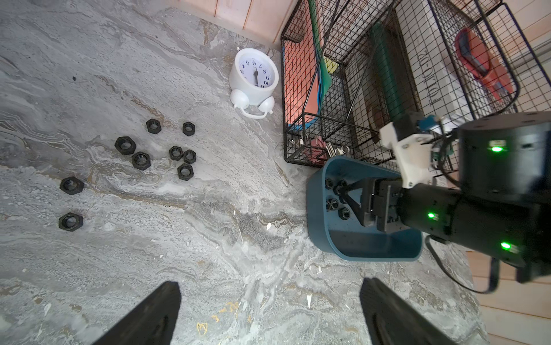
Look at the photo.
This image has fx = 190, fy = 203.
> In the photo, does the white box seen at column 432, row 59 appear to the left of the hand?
No
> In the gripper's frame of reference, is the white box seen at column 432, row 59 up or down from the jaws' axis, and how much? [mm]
Up: 105 mm
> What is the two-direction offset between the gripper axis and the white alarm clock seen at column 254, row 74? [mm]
Left: 29 mm, up: 84 mm
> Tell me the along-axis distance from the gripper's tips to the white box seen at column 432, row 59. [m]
0.306 m
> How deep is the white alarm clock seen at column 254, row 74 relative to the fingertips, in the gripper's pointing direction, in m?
0.334 m
